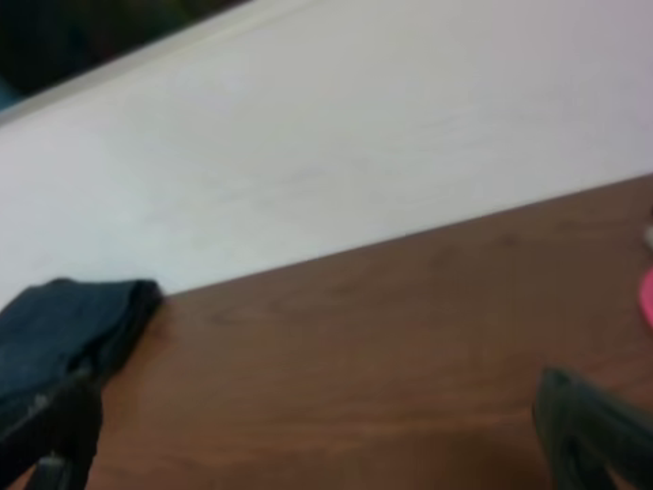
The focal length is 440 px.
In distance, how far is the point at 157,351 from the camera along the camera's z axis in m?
0.64

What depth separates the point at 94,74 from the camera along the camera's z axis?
1.961 feet

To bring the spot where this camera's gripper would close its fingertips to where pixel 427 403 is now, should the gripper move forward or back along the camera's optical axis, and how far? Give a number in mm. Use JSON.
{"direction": "forward", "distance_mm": 317}

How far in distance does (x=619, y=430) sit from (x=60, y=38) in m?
0.82

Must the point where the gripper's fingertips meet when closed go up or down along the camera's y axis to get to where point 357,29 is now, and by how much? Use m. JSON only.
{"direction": "up", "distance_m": 0.293}

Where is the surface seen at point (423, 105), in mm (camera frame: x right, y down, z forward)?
(124, -179, 567)

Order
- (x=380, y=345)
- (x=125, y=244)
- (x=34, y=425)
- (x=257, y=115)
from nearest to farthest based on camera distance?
(x=34, y=425)
(x=380, y=345)
(x=257, y=115)
(x=125, y=244)

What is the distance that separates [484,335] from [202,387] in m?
0.34

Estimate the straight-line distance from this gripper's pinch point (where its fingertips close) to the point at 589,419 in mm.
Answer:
52

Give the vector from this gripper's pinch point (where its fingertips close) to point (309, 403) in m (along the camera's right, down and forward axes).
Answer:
(-0.015, 0.131, 0.366)

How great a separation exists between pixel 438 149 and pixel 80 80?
503 millimetres

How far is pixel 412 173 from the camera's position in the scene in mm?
615

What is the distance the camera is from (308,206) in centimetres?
65.2

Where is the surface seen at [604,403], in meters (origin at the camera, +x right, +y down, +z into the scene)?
(0.050, 0.028, 0.079)

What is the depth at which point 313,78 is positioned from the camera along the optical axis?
0.56 meters

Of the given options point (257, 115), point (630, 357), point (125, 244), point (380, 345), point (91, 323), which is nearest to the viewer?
point (630, 357)

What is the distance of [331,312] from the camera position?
57.9 cm

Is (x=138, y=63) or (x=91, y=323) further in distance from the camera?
(x=91, y=323)

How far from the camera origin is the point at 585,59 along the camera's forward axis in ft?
1.74

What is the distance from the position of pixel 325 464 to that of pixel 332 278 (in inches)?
11.48

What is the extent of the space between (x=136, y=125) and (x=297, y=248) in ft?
0.96

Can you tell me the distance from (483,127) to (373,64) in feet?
0.54

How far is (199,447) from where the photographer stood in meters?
0.46

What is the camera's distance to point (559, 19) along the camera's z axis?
1.675 ft

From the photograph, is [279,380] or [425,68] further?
[425,68]

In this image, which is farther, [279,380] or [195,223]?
[195,223]

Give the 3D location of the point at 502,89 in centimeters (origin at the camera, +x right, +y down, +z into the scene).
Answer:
(21.9, -19.4, 55.2)
